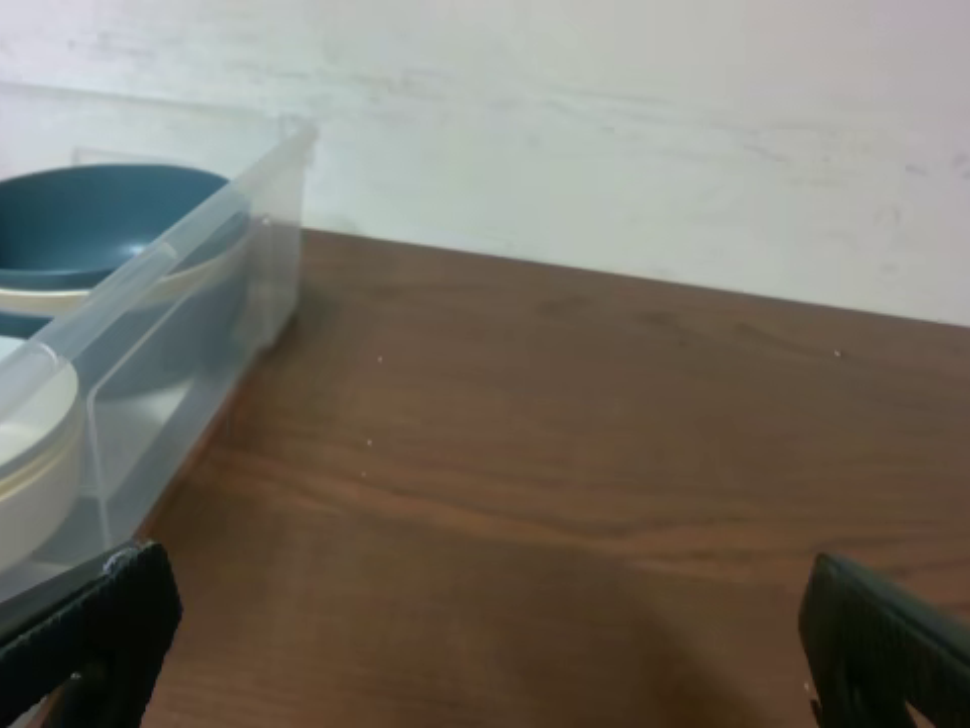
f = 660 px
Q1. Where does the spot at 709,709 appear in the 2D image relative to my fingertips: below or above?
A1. Below.

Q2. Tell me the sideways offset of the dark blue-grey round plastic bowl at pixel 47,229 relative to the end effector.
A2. Left: 27.1 cm.

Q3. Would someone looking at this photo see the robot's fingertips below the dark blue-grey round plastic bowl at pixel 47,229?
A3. Yes.

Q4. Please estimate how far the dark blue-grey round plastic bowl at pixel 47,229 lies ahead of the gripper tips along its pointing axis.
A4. 32.9 cm.

